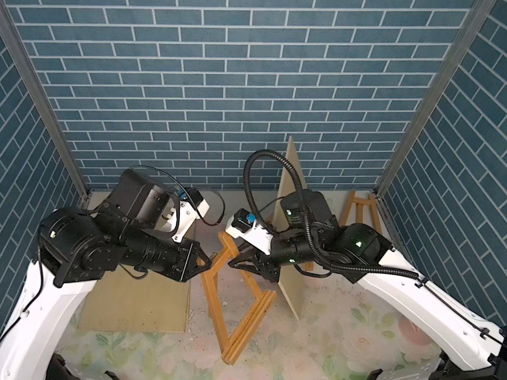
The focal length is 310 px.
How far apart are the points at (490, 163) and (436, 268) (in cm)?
35.3
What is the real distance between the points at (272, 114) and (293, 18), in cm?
27.9
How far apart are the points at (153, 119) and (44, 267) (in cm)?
77.7
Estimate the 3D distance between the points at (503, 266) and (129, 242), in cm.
85.2
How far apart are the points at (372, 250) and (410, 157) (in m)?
0.813
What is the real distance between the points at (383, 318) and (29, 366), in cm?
89.8
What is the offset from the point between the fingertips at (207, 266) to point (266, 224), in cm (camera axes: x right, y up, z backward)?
10.4, 7.7, 1.4
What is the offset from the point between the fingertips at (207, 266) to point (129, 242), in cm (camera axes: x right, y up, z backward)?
-9.7, 5.5, 14.8
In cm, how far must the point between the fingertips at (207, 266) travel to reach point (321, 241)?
20.3
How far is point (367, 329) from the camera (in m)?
0.894
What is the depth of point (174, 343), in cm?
86.1
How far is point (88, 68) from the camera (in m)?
0.901
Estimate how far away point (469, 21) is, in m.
0.794
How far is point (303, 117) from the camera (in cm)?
102.2
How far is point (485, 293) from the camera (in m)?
0.781
